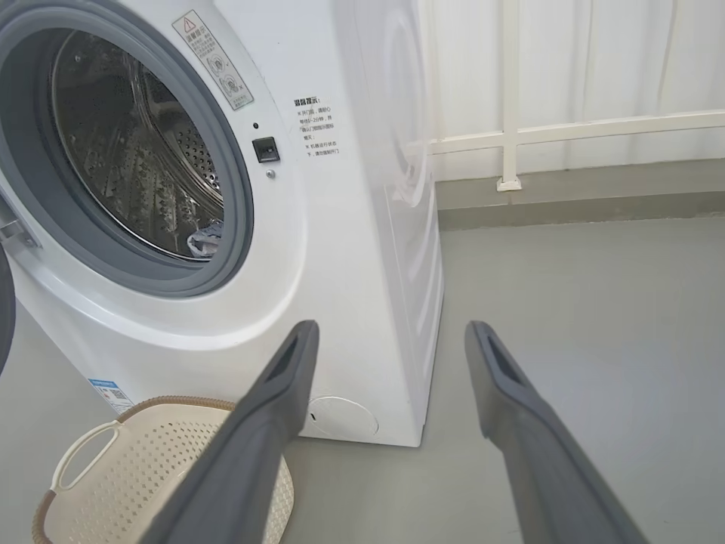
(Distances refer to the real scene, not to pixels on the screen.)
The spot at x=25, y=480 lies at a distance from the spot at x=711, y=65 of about 1777 millimeters.
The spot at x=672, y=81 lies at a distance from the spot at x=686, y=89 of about 45 millimeters.
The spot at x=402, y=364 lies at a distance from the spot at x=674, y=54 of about 1070 millimeters.
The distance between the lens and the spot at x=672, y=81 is 891 millimeters.
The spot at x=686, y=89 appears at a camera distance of 893 millimeters.
